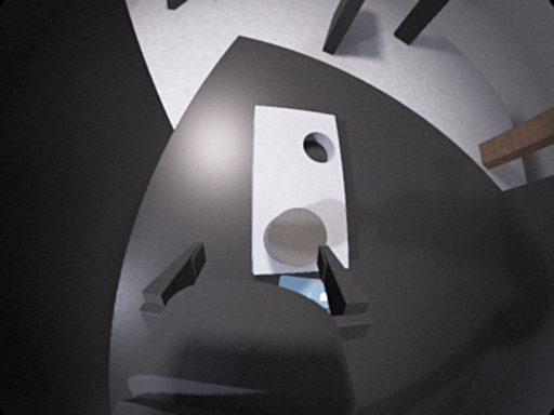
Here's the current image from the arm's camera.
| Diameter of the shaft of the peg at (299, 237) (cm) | 5.4 |
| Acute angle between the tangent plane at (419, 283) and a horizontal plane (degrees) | 0 |
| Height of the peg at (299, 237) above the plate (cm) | 4.2 |
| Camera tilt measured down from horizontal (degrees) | 75 |
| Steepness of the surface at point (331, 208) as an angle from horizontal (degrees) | 0 |
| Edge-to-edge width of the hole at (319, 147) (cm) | 4.4 |
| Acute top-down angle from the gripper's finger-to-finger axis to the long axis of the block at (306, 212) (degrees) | 88 |
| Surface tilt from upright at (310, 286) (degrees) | 90 |
